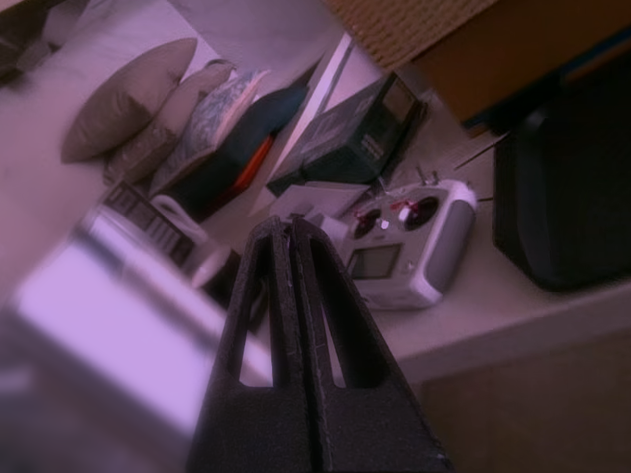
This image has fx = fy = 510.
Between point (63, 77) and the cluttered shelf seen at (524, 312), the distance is 66.3 inches.
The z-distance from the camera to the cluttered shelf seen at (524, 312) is 17.6 inches.
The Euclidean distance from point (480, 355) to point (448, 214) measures 5.8 inches.
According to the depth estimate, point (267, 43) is 82.7 inches from the camera.
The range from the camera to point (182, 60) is 61.8 inches.
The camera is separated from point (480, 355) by 19.1 inches.
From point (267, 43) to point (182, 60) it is 24.6 inches.
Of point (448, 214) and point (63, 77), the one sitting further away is point (63, 77).
